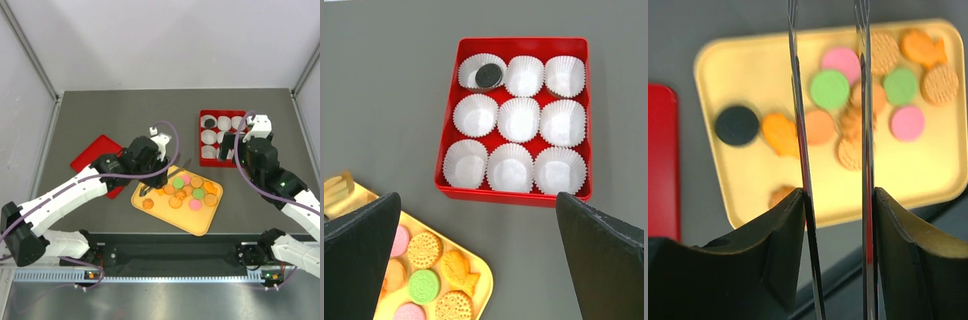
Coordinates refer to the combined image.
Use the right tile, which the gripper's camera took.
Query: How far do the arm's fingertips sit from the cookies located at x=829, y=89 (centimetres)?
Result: 17.2
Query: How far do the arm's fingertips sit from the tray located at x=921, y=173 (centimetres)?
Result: 22.2
